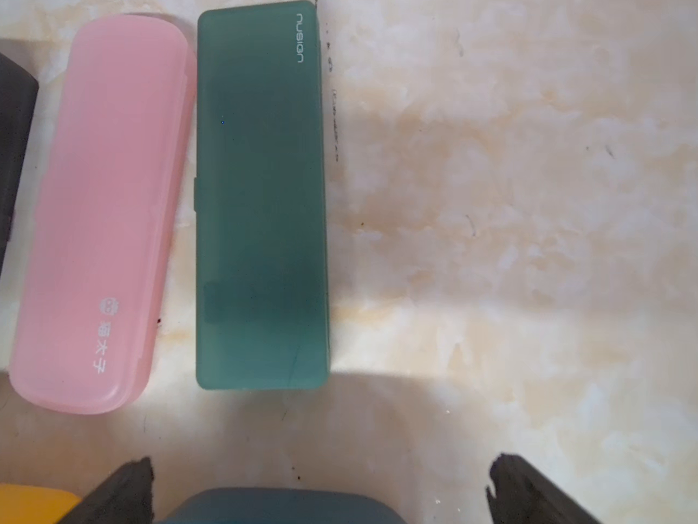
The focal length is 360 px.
**Question:** Which way should I slide the crop box to centre the pink case @ (106,202), left or right?
1. left 2. right
**Answer:** 1. left

**Question:** Of the left or right border of the picture, which does the pink case @ (106,202) sit nearer to?
1. right 2. left
**Answer:** 2. left

